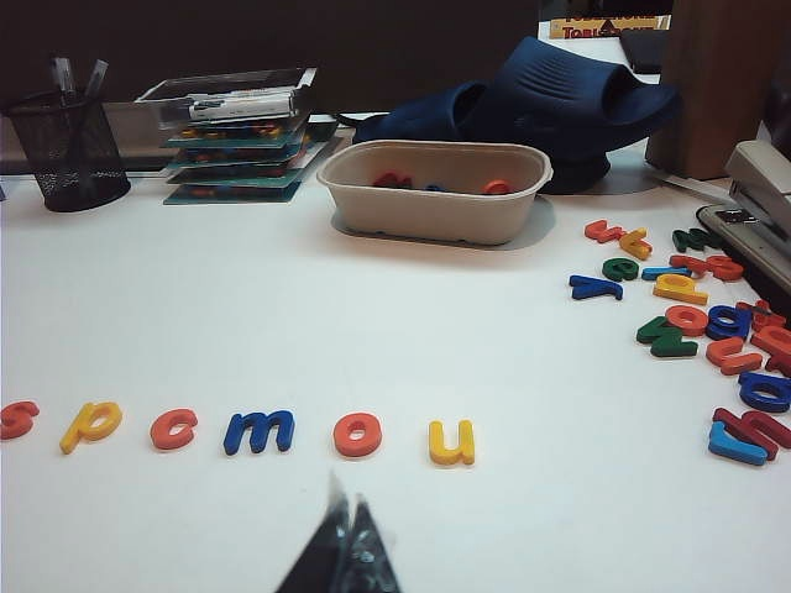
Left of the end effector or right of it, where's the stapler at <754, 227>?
right

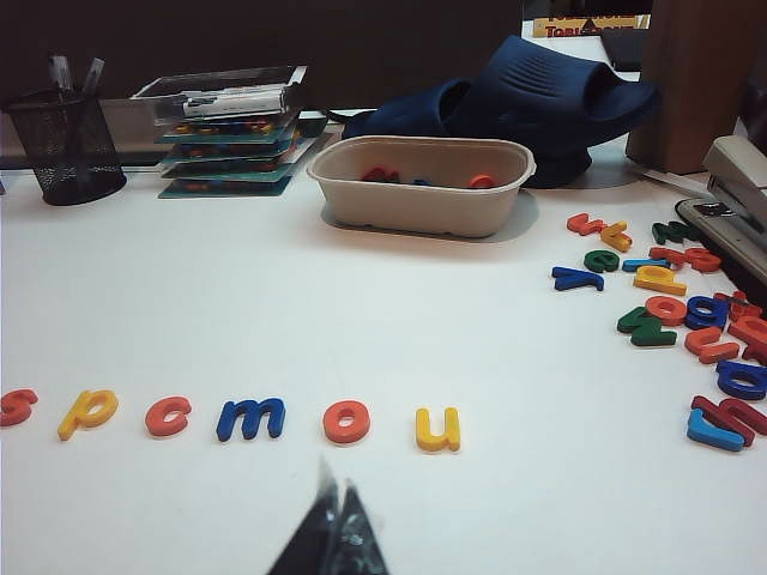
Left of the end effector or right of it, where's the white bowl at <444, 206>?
right

